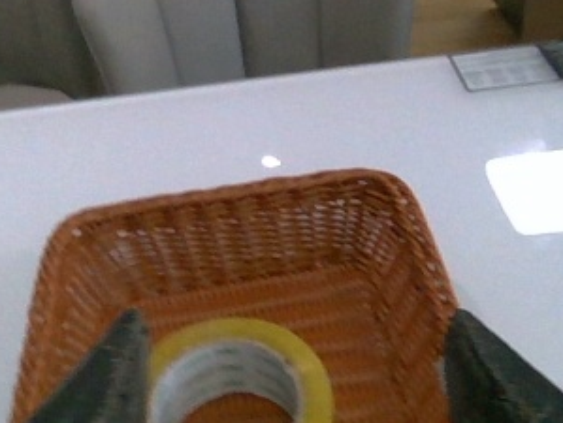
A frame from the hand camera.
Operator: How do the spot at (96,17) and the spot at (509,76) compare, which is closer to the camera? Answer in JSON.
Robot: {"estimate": "spot at (509,76)"}
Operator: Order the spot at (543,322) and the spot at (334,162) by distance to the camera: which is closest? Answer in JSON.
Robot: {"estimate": "spot at (543,322)"}
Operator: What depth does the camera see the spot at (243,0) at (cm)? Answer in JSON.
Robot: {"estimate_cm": 104.0}
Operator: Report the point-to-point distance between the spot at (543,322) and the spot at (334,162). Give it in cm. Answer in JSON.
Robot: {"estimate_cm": 22.3}
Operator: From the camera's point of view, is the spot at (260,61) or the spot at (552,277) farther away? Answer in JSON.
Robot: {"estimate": "spot at (260,61)"}
